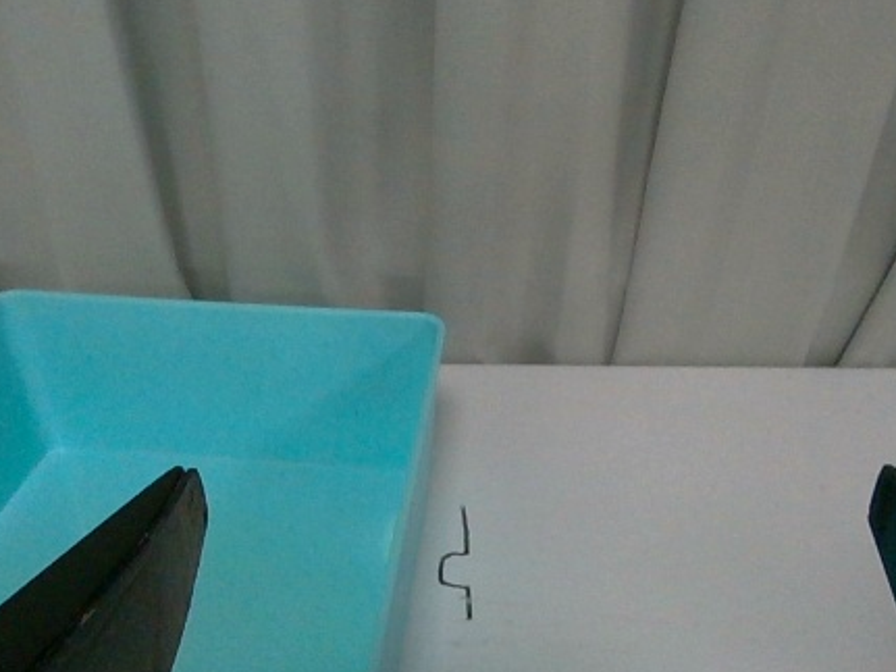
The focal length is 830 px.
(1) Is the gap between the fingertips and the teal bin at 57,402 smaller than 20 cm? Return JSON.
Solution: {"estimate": false}
